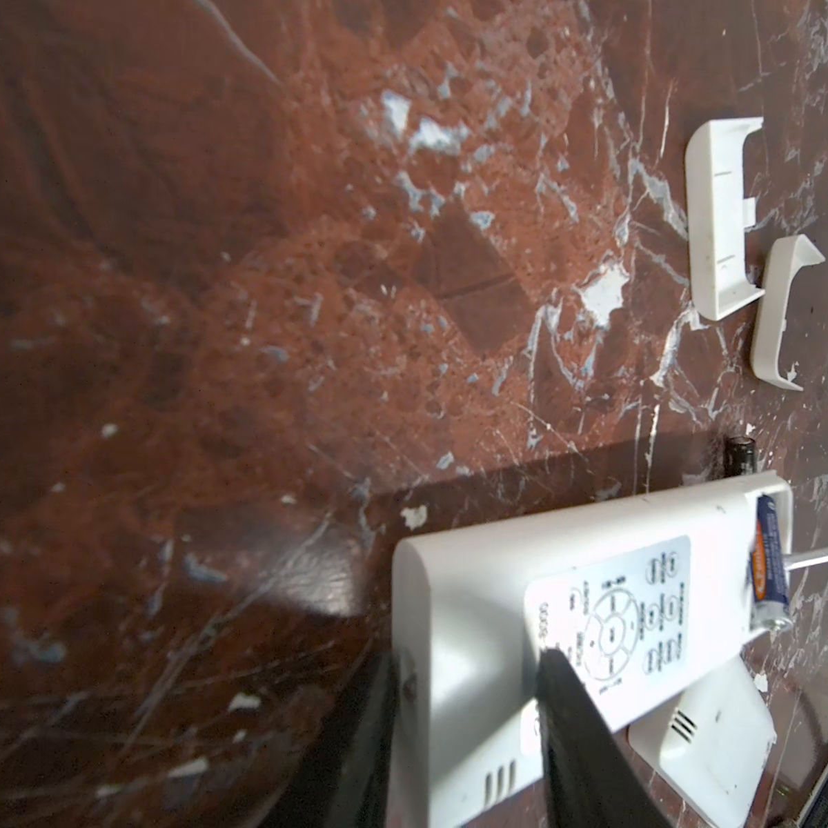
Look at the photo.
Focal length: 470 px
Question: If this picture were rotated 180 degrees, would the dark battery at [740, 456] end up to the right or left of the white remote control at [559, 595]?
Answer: left

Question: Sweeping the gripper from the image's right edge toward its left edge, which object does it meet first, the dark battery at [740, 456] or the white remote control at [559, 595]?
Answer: the dark battery

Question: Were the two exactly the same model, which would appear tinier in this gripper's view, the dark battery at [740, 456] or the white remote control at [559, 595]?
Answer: the dark battery

